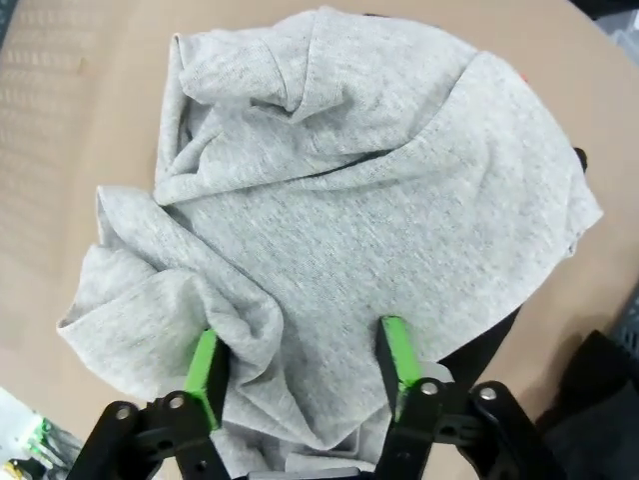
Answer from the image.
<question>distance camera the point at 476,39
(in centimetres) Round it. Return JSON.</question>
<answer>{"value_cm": 19}</answer>
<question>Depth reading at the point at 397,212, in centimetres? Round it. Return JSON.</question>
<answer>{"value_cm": 12}</answer>
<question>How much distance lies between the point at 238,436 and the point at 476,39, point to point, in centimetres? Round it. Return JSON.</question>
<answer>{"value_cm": 27}</answer>
